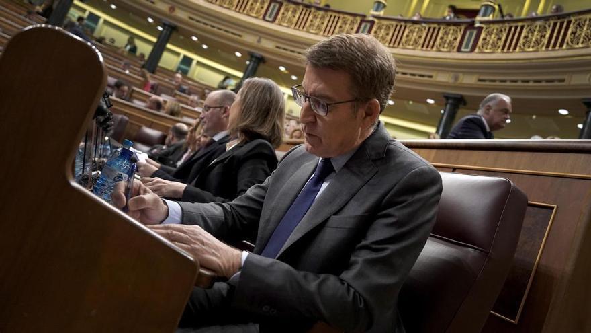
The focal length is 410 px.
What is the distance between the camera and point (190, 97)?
30.5ft

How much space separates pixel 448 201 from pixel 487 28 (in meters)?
8.75

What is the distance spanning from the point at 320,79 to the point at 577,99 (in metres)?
7.89

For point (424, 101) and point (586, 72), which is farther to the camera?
point (424, 101)

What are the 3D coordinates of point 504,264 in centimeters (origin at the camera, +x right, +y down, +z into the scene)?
(52, 24, 101)

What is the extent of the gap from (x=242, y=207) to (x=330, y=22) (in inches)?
415

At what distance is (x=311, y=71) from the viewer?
1.07m

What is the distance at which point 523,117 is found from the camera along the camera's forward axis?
9.37m

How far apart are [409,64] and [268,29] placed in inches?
166

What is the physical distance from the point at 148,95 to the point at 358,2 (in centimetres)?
977

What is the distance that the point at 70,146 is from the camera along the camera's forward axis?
0.62m

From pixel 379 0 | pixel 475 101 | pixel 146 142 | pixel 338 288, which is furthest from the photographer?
pixel 379 0

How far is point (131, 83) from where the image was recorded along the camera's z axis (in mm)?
9141

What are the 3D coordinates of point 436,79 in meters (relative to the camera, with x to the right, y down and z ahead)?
(3.18, -1.96, 9.12)

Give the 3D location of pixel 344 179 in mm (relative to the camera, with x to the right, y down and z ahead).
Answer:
(124, 34, 1034)

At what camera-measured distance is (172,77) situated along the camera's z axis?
13.5 m

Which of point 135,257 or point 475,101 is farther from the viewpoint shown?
point 475,101

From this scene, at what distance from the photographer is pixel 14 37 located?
0.61 meters

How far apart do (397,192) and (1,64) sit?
0.78 meters

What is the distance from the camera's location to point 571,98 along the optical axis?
723 cm

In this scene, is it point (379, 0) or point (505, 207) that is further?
point (379, 0)

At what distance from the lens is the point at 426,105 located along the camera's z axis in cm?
1097

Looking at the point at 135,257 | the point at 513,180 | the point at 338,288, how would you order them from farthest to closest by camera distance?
the point at 513,180 → the point at 338,288 → the point at 135,257
